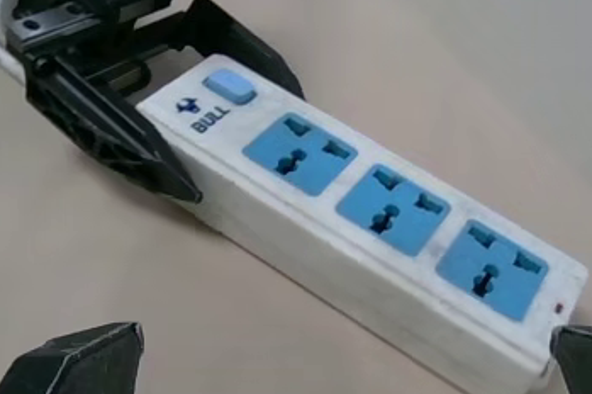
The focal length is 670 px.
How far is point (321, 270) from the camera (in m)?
0.23
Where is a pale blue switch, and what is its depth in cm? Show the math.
Pixel: (226, 84)
Endpoints: (210, 73), (252, 99)
Size in the image = sqrt((252 - 210)^2 + (99 - 73)^2) = 49 px
Physical size ≈ 2.0 cm
Depth = focal length * physical size / size in the image = 670 * 2.0 / 49 = 27.3 cm
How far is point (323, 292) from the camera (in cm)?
24.2
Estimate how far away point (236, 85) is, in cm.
25.7
